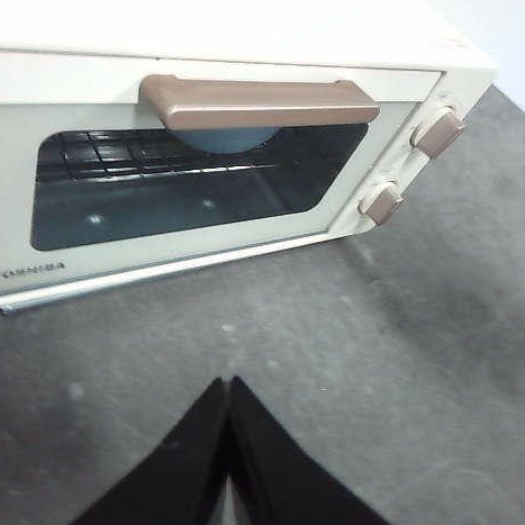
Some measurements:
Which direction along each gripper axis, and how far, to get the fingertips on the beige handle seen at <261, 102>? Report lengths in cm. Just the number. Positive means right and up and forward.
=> 1.5, 6.0, 15.1
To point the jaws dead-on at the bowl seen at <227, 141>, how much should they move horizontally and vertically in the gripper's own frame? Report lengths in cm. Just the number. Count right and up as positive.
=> -0.2, 3.7
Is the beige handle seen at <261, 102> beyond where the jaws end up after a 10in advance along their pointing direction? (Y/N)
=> N.
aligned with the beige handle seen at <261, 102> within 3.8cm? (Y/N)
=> N.
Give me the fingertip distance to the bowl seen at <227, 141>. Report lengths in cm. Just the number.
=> 19.9
